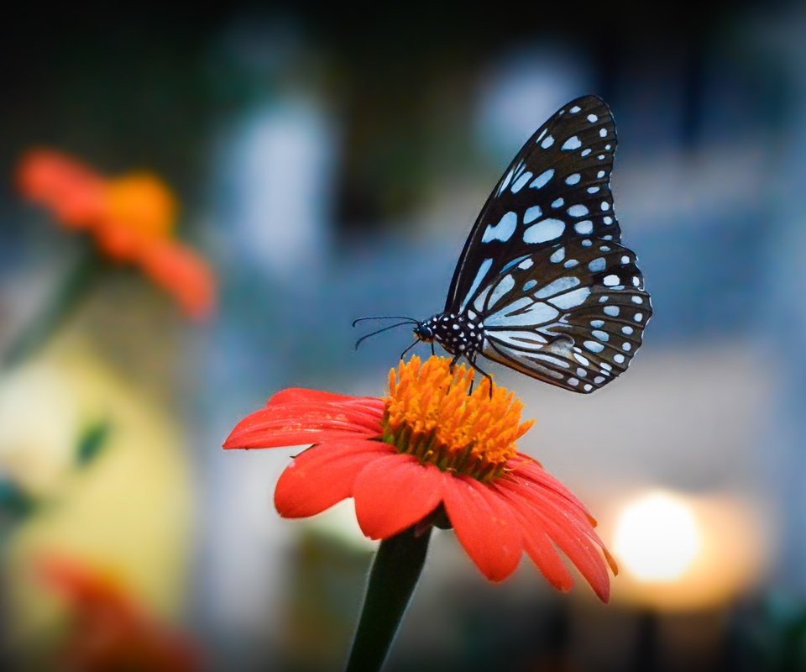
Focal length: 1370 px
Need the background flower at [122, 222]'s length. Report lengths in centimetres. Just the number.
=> 6.8
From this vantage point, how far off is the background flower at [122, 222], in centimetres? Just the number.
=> 38.9
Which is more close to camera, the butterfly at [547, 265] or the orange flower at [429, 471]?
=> orange flower
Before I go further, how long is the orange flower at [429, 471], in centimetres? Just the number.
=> 6.1
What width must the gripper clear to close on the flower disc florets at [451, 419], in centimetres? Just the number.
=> 2.3
